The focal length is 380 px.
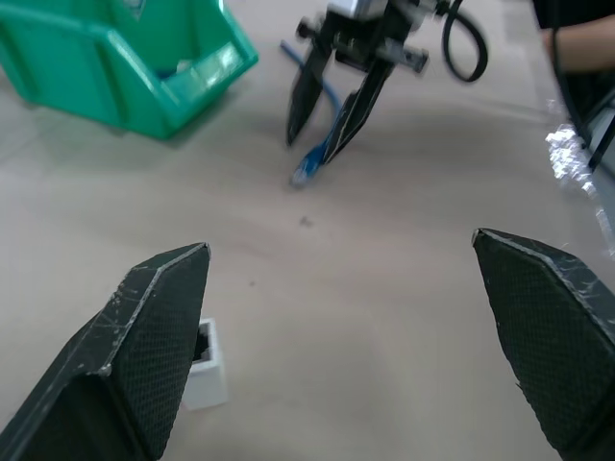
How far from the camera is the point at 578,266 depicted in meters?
0.07

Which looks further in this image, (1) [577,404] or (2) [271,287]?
(2) [271,287]

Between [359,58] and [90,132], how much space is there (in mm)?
207

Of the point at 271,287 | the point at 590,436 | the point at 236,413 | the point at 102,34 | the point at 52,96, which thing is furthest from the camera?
the point at 52,96

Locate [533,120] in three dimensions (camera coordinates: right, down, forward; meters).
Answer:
(0.194, -0.096, 0.323)

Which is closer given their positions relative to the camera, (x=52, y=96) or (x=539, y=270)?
(x=539, y=270)

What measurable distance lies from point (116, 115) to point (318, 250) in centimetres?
18.5

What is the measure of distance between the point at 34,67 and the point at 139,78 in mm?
108

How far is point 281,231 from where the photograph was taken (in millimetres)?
217

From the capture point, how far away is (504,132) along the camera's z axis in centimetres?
30.6

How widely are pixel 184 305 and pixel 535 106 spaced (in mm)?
372

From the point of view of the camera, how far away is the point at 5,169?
0.25m

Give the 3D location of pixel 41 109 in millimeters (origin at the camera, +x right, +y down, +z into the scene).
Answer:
(-219, -101, 308)

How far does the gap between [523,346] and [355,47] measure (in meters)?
0.22

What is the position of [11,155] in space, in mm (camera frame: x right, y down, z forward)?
(-208, -54, 263)

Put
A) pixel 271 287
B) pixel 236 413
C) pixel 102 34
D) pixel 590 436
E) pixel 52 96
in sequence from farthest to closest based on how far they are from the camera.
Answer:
pixel 52 96, pixel 102 34, pixel 271 287, pixel 236 413, pixel 590 436

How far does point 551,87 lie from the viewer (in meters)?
0.37

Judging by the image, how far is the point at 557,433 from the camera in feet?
0.22

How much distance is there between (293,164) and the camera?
262mm

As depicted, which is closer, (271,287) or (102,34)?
(271,287)

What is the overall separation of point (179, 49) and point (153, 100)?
11.0 cm

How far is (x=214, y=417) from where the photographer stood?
141 mm

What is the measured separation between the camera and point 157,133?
0.891 ft
